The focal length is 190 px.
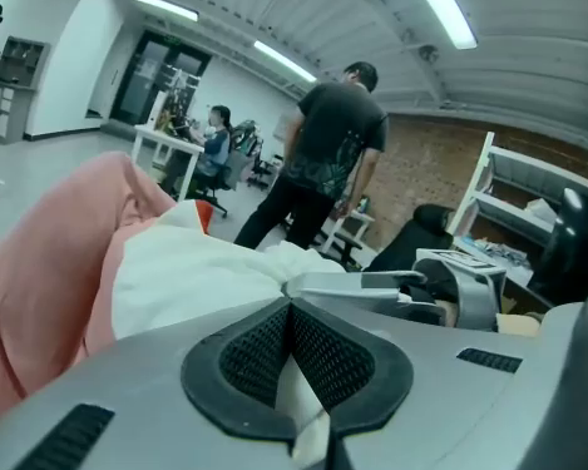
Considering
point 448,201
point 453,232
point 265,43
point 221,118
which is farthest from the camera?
point 265,43

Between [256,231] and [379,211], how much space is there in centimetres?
212.5

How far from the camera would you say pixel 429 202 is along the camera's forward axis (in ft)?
6.960

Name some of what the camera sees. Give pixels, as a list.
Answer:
- cloth (199, 278)

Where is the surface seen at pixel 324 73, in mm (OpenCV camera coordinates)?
(628, -3128, 2884)

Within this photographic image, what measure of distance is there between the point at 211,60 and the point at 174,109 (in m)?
3.725

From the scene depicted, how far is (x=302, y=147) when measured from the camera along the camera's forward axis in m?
1.010

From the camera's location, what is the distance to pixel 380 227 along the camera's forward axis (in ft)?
8.684

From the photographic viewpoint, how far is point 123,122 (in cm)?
312.7

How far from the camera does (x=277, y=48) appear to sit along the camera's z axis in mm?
2326

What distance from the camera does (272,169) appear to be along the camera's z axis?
4.501 metres

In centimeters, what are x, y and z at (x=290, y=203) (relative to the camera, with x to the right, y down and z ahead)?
(-2.3, -19.5, 117.2)

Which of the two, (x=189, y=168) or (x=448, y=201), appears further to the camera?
(x=448, y=201)

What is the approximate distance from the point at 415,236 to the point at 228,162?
1872mm

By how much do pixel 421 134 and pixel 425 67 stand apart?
956 millimetres

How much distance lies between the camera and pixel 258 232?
124.6 centimetres

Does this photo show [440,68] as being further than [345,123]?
Yes

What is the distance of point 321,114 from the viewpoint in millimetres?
915
